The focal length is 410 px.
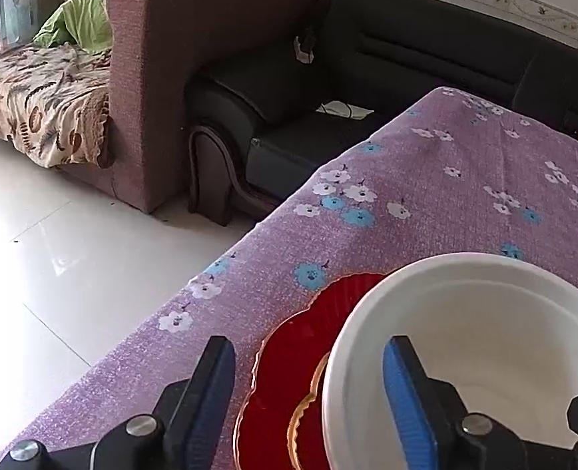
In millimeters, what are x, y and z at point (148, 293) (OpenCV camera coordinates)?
(-430, 179, 1195)

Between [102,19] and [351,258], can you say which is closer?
[351,258]

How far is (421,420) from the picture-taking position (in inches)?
3.11

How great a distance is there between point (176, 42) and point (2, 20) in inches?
81.58

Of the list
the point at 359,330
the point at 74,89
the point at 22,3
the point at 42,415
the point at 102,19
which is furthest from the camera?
the point at 22,3

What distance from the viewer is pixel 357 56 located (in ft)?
4.626

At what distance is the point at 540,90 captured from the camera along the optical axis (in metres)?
1.157

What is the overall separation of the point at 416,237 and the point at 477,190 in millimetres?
128

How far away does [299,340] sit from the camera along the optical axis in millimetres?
181

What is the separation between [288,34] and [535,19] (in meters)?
1.015

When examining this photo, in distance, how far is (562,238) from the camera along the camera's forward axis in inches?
13.56

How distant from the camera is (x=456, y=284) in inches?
6.47

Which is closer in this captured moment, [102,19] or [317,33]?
[317,33]

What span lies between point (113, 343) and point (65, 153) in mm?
793

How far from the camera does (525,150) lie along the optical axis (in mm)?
497

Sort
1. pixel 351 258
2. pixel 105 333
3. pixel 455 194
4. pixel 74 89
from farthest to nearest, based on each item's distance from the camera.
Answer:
pixel 74 89 → pixel 105 333 → pixel 455 194 → pixel 351 258

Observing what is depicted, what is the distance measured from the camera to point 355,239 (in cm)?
28.7

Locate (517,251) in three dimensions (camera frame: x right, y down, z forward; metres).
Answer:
(0.196, 0.014, 0.313)

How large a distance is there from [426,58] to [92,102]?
119.2cm

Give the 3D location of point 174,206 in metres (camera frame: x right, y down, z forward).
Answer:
(-0.434, -0.110, 1.514)

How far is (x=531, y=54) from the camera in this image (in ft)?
3.804

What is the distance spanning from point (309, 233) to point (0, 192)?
179.0 cm

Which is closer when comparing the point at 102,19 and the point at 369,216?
the point at 369,216
